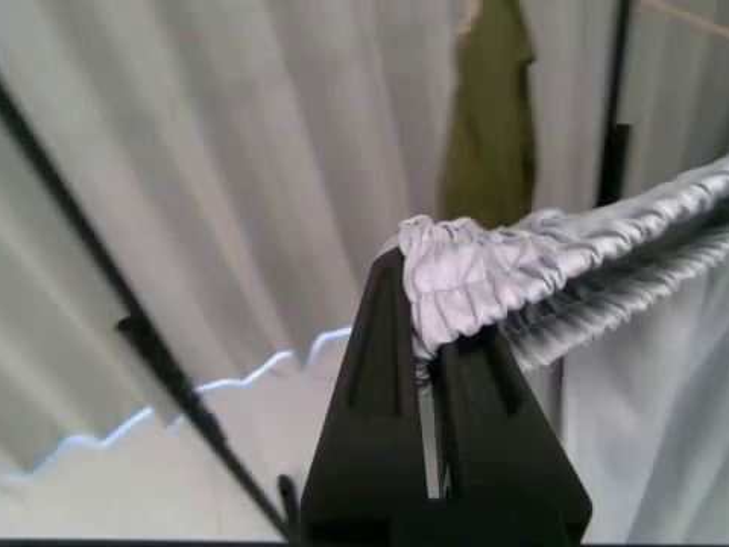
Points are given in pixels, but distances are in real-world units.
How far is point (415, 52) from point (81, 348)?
1102mm

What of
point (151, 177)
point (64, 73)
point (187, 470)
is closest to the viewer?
point (64, 73)

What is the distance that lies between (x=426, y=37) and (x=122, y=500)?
1.36m

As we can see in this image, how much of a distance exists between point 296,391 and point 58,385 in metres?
0.62

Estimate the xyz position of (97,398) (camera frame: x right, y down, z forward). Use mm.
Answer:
(-731, 345, 1353)

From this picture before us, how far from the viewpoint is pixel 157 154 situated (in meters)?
1.08

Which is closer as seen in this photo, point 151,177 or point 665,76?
point 151,177

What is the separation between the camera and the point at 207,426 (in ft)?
2.40

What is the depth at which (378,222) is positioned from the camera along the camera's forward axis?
1.36 metres

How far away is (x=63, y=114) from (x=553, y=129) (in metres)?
1.21

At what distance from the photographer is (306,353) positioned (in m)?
1.48

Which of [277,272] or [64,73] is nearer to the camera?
[64,73]

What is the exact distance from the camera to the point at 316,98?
3.690 feet

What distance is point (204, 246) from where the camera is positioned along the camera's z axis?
4.061 ft

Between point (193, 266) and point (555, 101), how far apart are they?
1.06m

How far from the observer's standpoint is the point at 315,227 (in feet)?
4.29

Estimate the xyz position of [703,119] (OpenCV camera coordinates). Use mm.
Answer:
(1087, -494, 1553)

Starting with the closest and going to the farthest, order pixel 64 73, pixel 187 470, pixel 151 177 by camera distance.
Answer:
pixel 64 73
pixel 151 177
pixel 187 470

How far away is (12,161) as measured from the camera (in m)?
0.98

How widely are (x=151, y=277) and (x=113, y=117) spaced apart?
1.300 ft

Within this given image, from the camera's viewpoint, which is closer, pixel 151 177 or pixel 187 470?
pixel 151 177

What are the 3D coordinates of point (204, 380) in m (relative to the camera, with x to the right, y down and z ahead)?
(-0.470, 0.316, 1.453)

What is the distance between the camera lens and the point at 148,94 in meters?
1.01
